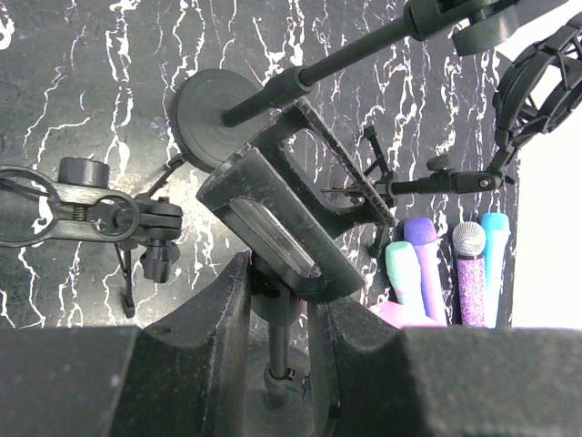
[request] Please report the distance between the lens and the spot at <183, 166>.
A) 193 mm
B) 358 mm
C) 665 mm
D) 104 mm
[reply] B
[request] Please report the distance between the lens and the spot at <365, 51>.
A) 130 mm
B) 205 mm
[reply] B
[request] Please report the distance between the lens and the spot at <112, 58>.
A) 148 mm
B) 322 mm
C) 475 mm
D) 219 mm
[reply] B
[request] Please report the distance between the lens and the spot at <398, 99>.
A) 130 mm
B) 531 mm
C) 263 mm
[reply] B
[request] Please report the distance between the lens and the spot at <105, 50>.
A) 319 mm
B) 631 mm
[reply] A
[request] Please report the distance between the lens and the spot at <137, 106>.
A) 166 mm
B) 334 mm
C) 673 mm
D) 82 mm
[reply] B
